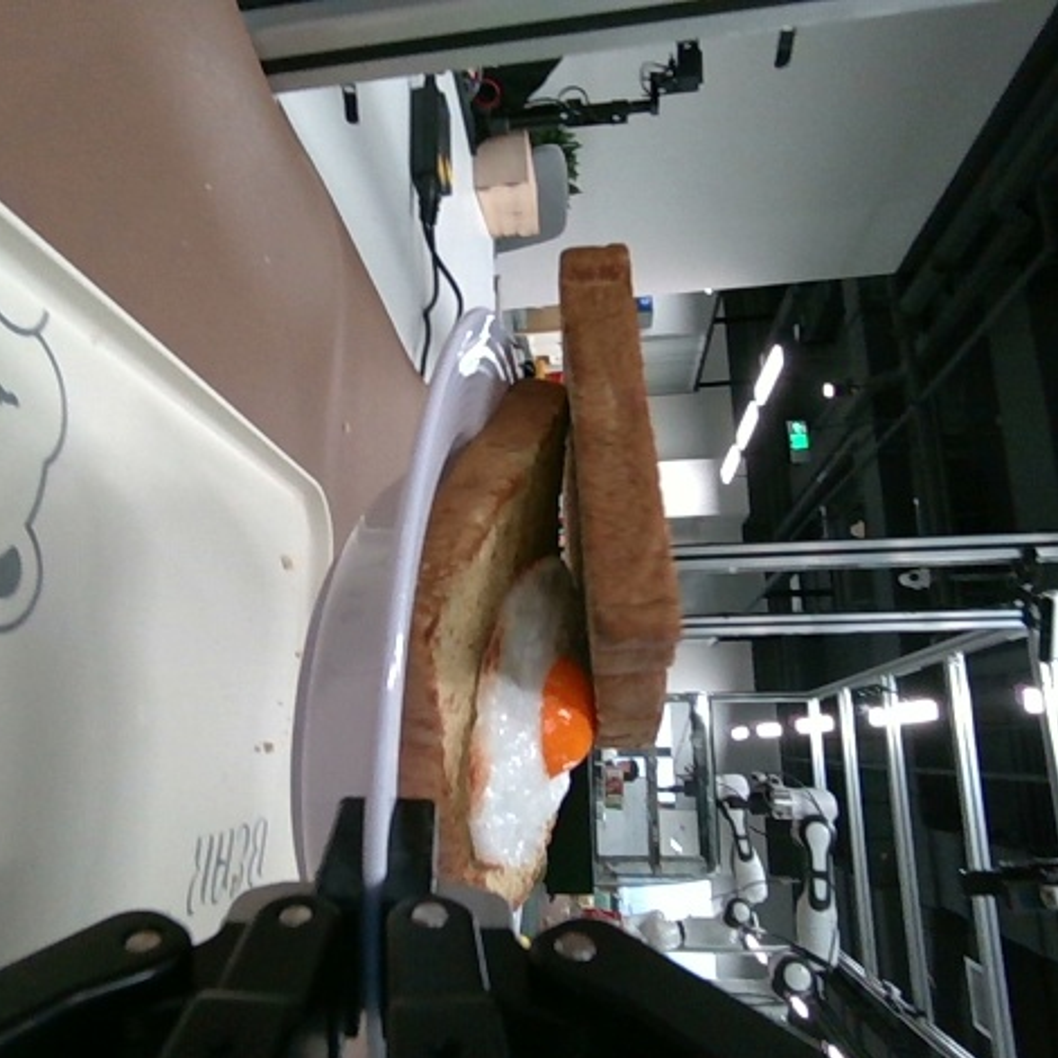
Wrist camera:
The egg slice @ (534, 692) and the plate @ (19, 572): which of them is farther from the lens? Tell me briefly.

For the egg slice @ (534, 692) versus the plate @ (19, 572), the deeper object is the plate.

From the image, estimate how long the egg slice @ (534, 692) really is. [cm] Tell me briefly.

In real life, the egg slice @ (534, 692) is about 7.2 centimeters long.

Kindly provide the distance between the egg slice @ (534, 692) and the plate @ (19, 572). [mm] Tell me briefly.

The distance from the egg slice @ (534, 692) to the plate @ (19, 572) is 154 millimeters.

